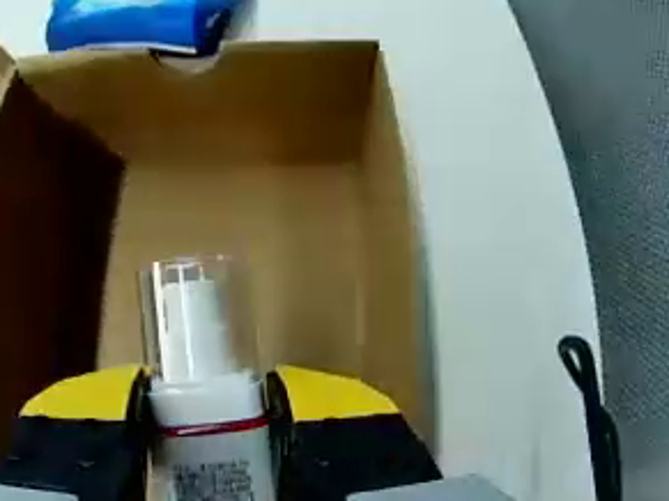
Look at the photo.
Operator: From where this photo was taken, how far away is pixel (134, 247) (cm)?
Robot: 22.9 cm
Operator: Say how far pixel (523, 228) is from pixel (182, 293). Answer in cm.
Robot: 20.4 cm
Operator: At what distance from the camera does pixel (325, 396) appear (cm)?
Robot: 10.1 cm
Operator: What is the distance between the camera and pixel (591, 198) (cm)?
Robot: 28.7 cm
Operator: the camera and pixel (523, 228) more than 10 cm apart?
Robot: yes
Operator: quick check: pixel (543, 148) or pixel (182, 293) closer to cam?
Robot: pixel (182, 293)
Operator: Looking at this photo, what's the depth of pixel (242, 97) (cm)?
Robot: 19.5 cm
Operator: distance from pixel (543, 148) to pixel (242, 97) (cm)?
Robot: 18.9 cm
